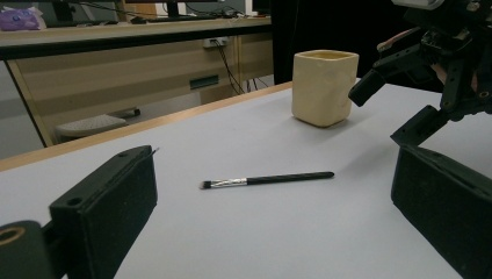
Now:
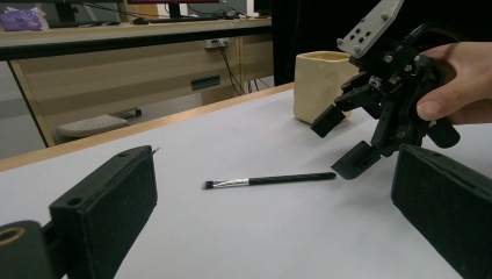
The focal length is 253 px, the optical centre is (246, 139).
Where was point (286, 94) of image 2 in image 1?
[284, 93]
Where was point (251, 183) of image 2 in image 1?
[248, 182]
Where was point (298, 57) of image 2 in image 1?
[296, 56]
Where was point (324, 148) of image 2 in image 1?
[323, 147]
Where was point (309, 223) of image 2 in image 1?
[307, 223]
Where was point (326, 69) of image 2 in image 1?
[324, 68]
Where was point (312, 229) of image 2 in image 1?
[311, 228]
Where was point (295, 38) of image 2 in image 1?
[293, 37]
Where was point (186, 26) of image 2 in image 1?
[185, 25]
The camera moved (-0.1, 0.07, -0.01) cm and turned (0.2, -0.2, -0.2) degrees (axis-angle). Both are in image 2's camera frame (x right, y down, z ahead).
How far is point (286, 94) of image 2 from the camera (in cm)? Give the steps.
In image 1: (284, 93)
Lens distortion: small
Corrected for the turn = (284, 93) rotated by (-0.2, 0.2, 0.2) degrees = (285, 94)
Parallax in x = 285 - 286 = -1 px, too small to triangulate
Estimated depth ≈ 58.4 cm
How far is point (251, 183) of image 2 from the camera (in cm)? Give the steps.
In image 1: (248, 182)
Lens distortion: small
Corrected for the turn = (248, 182) rotated by (-0.2, 0.2, 0.2) degrees = (249, 183)
Parallax in x = 249 - 251 = -2 px, too small to triangulate
Estimated depth ≈ 28.8 cm
